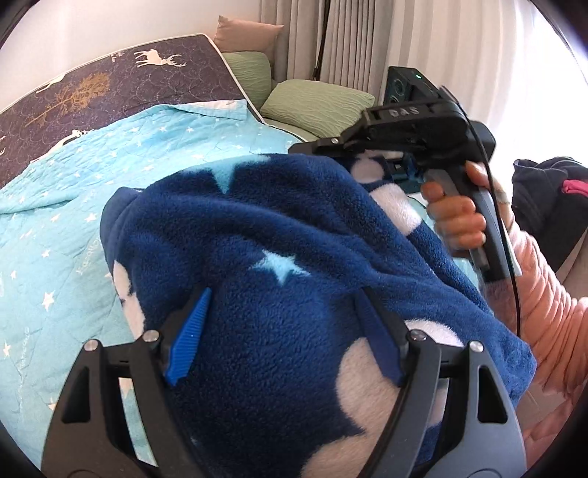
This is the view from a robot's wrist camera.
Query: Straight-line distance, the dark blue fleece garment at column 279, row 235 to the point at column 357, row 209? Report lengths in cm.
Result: Approximately 5.1 cm.
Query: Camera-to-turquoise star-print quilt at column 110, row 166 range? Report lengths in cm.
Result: Approximately 48.3 cm.
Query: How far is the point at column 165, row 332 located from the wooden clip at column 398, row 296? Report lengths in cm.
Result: Not in view.
